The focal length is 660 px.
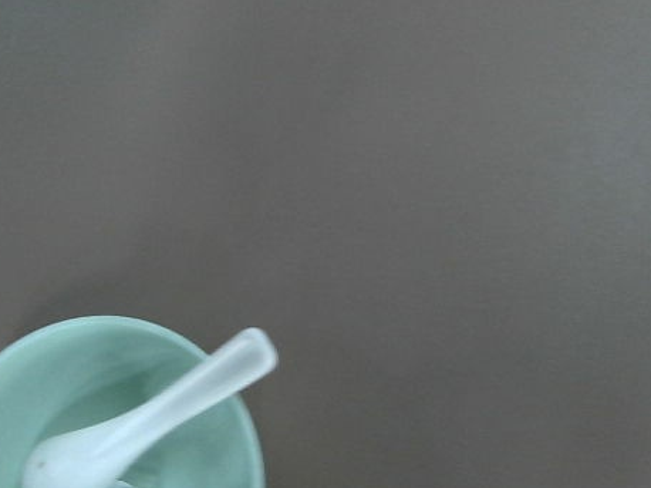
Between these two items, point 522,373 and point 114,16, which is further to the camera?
point 114,16

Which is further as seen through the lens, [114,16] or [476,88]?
[114,16]

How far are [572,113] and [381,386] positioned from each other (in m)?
0.16

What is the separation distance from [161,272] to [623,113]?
0.757ft

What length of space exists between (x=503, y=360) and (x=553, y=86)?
0.443 ft

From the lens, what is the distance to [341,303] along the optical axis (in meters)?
0.30

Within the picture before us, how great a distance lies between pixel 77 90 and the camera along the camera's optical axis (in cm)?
34.7

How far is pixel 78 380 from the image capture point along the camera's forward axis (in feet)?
0.89

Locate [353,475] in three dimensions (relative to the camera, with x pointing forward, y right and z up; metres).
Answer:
(0.281, 0.012, -0.100)

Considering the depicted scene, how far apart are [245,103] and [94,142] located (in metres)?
0.08

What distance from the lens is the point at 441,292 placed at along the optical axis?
0.991ft

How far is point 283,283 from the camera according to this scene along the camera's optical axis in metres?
0.31

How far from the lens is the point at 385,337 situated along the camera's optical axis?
29.8 cm

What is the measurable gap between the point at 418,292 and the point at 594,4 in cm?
16.9

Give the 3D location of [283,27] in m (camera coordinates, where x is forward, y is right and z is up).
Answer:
(0.348, -0.022, 0.112)

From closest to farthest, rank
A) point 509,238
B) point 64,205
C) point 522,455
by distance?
point 522,455
point 509,238
point 64,205

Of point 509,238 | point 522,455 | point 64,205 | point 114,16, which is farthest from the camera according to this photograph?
point 114,16

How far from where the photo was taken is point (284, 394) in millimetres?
293

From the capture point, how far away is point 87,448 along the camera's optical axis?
26.2cm

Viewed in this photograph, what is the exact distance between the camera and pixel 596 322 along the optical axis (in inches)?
11.58

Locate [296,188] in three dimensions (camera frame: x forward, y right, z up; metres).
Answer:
(0.322, -0.014, 0.027)

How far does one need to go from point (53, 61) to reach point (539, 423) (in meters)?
0.30

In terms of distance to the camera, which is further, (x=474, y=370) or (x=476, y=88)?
(x=476, y=88)
